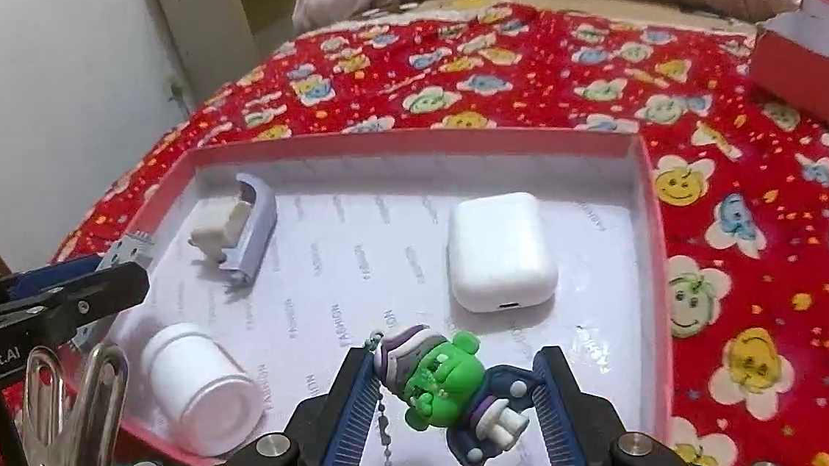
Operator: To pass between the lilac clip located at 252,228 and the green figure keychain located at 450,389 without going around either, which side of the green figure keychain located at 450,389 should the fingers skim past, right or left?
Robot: Left
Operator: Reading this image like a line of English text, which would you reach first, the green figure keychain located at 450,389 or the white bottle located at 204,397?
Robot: The white bottle
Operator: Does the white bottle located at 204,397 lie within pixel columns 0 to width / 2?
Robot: Yes
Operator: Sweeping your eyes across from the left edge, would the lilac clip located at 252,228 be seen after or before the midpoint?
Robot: Before
